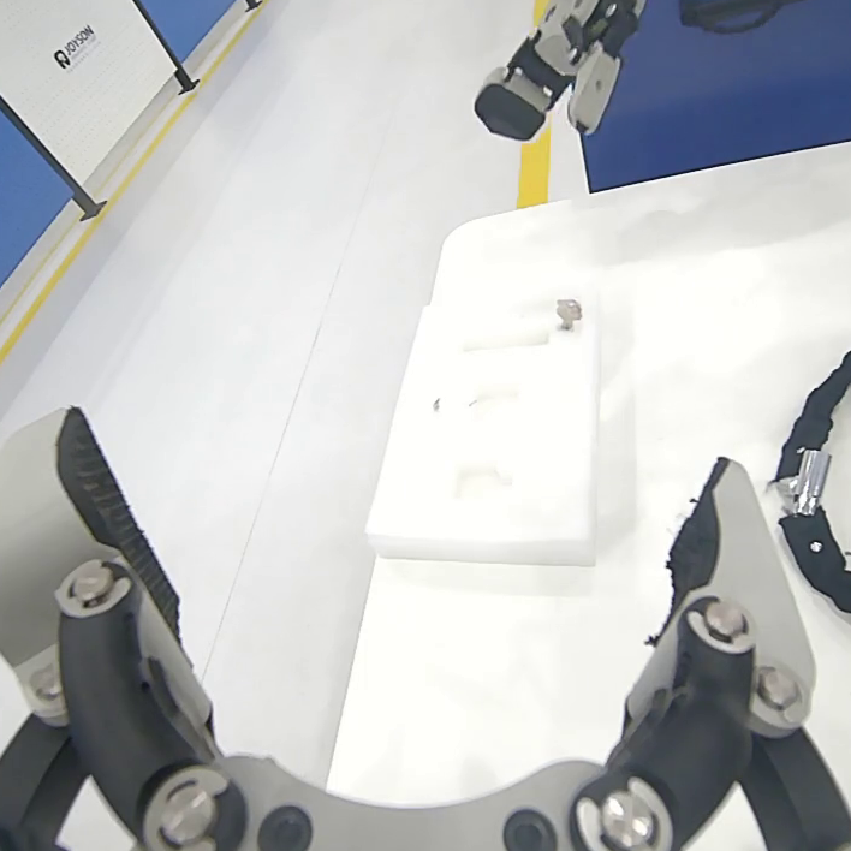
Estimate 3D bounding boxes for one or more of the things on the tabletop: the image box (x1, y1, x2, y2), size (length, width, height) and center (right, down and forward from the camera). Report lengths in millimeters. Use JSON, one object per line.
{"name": "white foam block", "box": [367, 284, 600, 565], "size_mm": [297, 196, 40], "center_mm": [71, -5, 579]}

